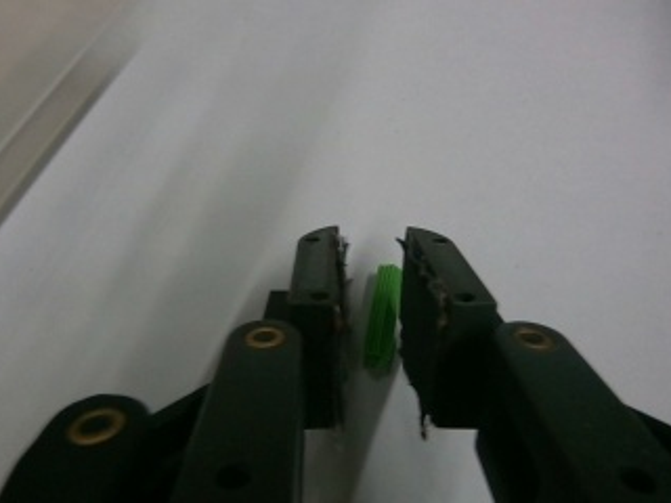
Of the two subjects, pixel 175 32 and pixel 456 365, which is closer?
pixel 456 365

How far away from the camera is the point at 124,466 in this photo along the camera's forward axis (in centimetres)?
5.2

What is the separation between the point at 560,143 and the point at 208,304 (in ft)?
0.394

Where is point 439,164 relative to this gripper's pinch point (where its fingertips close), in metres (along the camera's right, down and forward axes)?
(0.023, -0.034, 0.024)

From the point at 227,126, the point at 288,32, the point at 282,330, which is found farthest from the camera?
the point at 288,32

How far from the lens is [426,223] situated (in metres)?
0.129

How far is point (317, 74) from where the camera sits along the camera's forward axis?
148mm

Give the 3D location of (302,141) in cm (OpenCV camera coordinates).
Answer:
(-1.0, -3.3, 13.6)

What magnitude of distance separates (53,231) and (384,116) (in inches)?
3.92

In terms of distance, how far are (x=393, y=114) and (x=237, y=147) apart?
0.164 feet

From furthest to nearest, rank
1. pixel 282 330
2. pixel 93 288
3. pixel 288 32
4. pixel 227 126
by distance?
1. pixel 288 32
2. pixel 227 126
3. pixel 93 288
4. pixel 282 330

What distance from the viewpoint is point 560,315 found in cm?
12.1

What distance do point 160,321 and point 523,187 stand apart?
109mm

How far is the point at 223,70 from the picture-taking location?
5.68 inches

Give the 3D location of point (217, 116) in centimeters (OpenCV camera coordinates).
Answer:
(-3.6, -4.1, 13.6)

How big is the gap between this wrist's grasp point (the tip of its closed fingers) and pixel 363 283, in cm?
0.5

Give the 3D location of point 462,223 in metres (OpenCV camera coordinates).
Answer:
(0.036, -0.008, 0.130)

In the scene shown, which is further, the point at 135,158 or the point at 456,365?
the point at 135,158

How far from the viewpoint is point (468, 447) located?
4.09 inches

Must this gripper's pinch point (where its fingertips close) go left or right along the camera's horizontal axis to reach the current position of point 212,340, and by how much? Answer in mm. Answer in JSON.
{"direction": "left", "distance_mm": 37}

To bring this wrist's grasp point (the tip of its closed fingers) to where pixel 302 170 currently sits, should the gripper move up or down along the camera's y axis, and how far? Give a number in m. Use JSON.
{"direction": "up", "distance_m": 0.031}

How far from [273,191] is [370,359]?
53 mm

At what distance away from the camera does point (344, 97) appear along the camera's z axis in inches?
5.72

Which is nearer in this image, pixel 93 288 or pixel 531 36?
pixel 93 288

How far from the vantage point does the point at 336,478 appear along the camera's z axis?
9.8cm

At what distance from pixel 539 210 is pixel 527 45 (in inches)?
2.81

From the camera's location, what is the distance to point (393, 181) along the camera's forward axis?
133 millimetres
